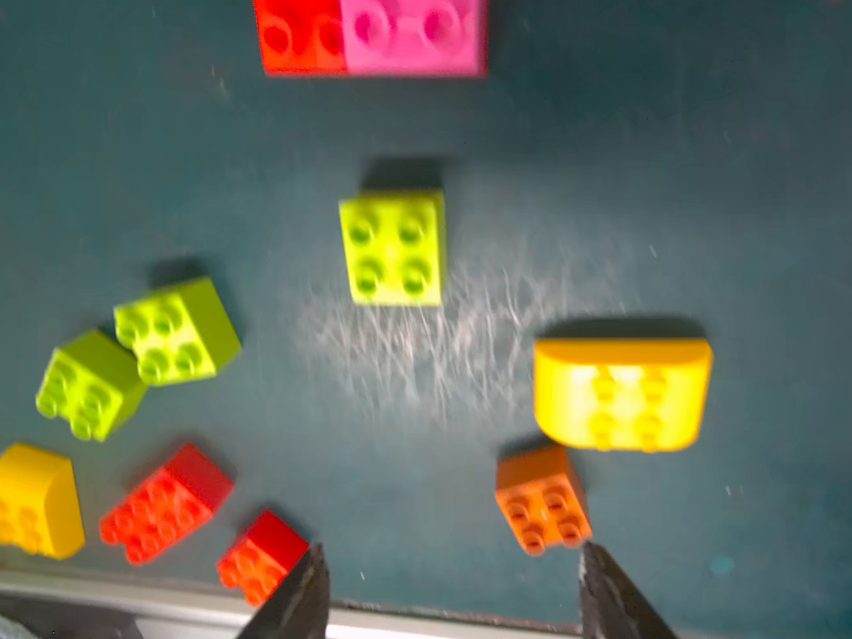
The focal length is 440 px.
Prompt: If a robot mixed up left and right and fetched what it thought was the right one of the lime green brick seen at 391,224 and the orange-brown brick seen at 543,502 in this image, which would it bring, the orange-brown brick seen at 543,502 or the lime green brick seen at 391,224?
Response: The lime green brick.

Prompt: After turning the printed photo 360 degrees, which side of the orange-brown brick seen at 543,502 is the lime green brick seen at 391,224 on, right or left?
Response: Left.

